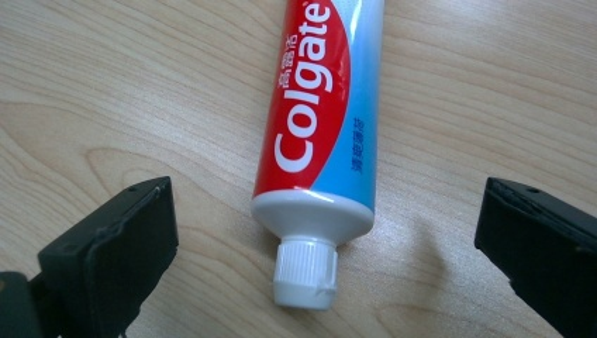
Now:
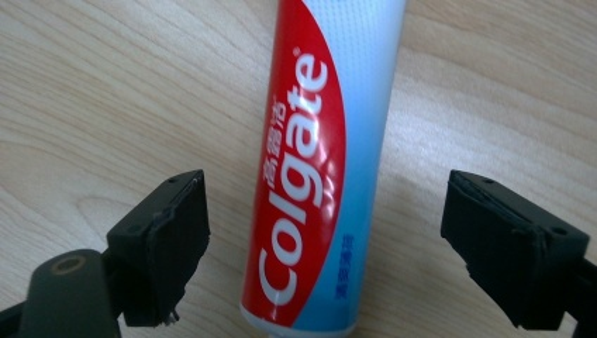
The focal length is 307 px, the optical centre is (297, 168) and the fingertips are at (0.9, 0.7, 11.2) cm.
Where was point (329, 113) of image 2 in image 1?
[333, 32]
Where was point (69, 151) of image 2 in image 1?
[90, 109]
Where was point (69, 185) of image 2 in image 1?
[83, 138]
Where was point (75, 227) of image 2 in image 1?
[79, 176]
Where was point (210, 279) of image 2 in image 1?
[212, 223]
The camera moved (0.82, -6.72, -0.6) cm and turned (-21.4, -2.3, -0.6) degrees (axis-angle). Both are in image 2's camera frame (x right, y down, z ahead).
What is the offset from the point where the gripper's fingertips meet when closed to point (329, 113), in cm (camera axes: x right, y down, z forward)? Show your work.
Same point in image 1: (333, 32)
Lens distortion: small
Corrected for the turn = (333, 32) rotated by (21.4, 2.3, 0.6) degrees = (361, -143)
Disparity in y = -143 - 113 = -256 px
Pixels from centre = -143 - 168 = -311 px
Depth = (focal length * move down - pixels from centre * move ahead) / disparity = (307 * (-6.72) - (-311) * (-0.6)) / (-256) = (-2063.04 - 186.6) / (-256) = -2249.64 / (-256) = 8.8 cm
Right of the camera = (x - centre x) * depth / focal length = (329 - 297) * 8.8 / 307 = 0.9 cm
Down from the camera = (y - centre y) * depth / focal length = (113 - 168) * 8.8 / 307 = -1.6 cm
Offset = (right, down, depth) - fingertips = (0.9, -1.6, 8.8) - (0.9, 0.7, 11.2) = (0.0, -2.3, -2.4) cm
Would closing now pinch that exact spot? no
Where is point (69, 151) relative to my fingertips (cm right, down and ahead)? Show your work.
Same point in image 1: (90, 109)
Lens distortion: small
Corrected for the turn = (90, 109) rotated by (21.4, 2.3, 0.6) degrees = (78, -25)
Disparity in y = -25 - 151 = -176 px
Pixels from centre = -25 - 168 = -193 px
Depth = (focal length * move down - pixels from centre * move ahead) / disparity = (307 * (-6.72) - (-193) * (-0.6)) / (-176) = (-2063.04 - 115.8) / (-176) = -2178.84 / (-176) = 12.4 cm
Right of the camera = (x - centre x) * depth / focal length = (69 - 297) * 12.4 / 307 = -9.2 cm
Down from the camera = (y - centre y) * depth / focal length = (151 - 168) * 12.4 / 307 = -0.7 cm
Offset = (right, down, depth) - fingertips = (-9.2, -0.7, 12.4) - (0.9, 0.7, 11.2) = (-10.1, -1.4, 1.2) cm
Would closing now pinch that exact spot? no
